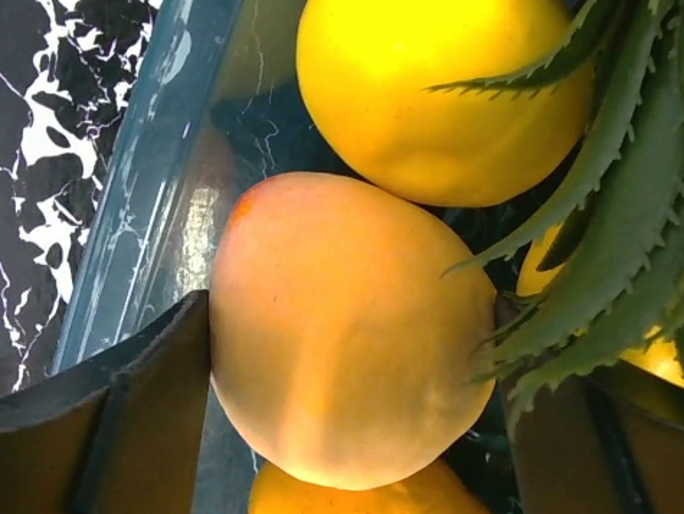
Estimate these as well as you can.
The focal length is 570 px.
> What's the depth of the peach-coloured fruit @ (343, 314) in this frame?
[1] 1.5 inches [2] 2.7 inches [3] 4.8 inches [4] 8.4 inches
3
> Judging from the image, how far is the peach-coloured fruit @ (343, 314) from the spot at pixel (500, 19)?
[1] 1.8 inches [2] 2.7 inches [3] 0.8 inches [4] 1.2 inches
2
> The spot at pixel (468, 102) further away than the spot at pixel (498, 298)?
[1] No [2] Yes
1
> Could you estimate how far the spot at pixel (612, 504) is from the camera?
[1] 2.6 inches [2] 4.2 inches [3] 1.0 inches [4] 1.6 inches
1
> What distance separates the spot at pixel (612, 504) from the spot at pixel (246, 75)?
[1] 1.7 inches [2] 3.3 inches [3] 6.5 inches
3
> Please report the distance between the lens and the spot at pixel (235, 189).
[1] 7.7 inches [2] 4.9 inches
1
